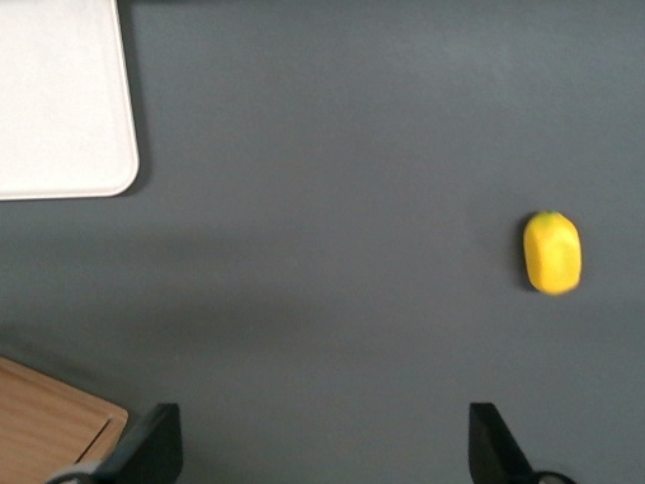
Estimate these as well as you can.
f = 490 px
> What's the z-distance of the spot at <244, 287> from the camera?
50 centimetres, roughly.
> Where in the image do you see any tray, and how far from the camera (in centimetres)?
<27, 92>, 45 centimetres
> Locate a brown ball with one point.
I don't see any brown ball in this image.
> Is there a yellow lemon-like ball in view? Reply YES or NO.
YES
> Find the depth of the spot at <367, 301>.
Estimated at 50 centimetres.
